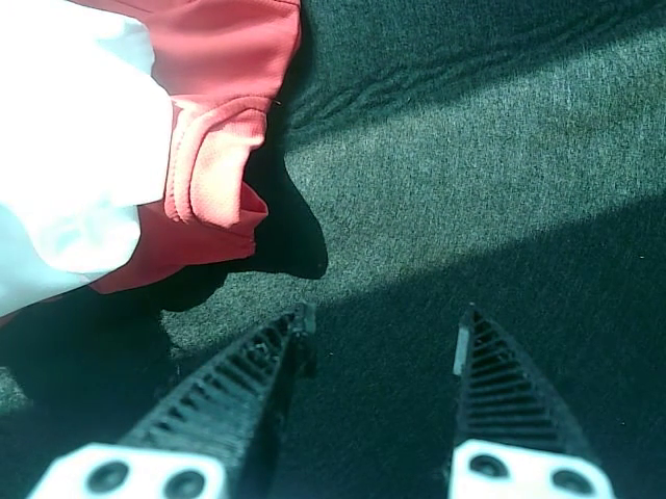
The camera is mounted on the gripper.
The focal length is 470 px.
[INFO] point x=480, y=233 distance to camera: 0.256 m
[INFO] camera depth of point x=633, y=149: 0.264 m
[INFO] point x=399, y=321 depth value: 0.249 m
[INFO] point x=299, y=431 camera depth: 0.242 m
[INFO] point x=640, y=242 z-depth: 0.260 m
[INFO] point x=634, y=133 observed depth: 0.265 m
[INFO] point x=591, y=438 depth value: 0.249 m
